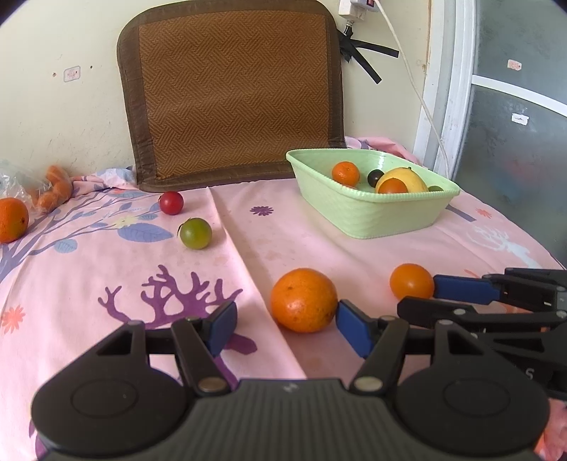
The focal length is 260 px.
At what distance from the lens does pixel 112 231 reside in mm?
239

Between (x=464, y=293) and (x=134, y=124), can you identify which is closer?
(x=464, y=293)

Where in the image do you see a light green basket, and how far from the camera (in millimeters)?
(375, 216), 227 millimeters

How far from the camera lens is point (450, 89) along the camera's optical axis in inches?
18.53

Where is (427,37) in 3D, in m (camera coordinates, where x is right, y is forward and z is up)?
(0.344, 0.438, 0.514)

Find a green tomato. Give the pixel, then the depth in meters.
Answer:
(196, 232), 0.210 meters

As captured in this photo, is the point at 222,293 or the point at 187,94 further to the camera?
the point at 187,94

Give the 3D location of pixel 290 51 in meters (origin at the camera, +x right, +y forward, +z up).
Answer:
(0.001, 0.368, 0.332)

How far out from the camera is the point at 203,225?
0.215m

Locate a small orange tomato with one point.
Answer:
(411,281)

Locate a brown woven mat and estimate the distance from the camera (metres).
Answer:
(230, 92), 0.378 metres

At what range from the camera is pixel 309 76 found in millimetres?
403

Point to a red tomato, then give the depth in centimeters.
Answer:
(171, 203), 26.5 centimeters

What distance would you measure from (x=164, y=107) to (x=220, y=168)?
14.7 centimetres

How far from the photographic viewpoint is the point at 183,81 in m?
0.342

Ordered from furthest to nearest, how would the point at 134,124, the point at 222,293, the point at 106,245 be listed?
the point at 134,124, the point at 106,245, the point at 222,293

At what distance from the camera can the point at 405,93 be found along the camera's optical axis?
0.513 meters

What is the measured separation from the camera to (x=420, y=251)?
0.781ft

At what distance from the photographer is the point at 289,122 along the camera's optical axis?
0.441 metres

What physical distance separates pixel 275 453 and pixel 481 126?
642 millimetres

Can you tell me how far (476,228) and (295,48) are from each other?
40.8 cm

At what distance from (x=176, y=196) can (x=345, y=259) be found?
0.191 metres
